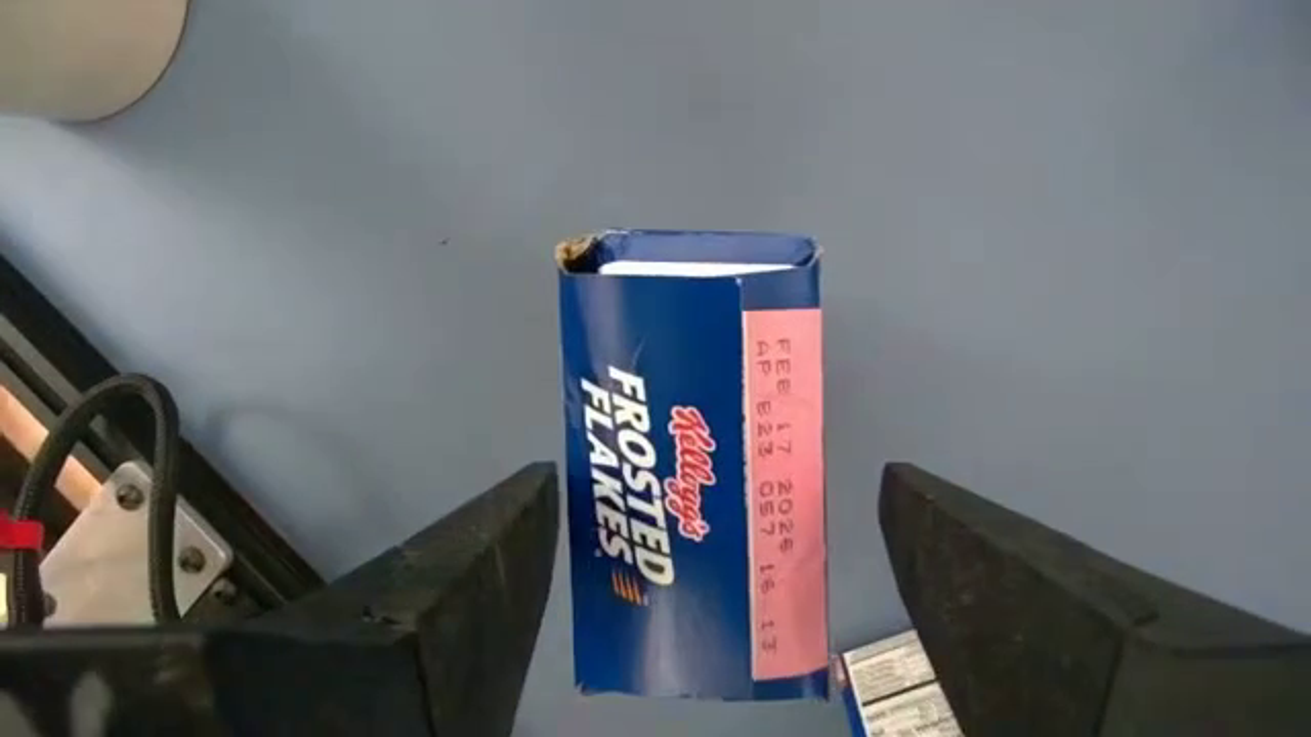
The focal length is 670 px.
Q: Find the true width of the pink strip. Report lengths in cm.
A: 1.1 centimetres.
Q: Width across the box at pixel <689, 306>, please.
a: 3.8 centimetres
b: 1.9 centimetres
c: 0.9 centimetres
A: a
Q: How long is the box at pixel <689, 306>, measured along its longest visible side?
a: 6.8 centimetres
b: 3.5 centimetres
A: a
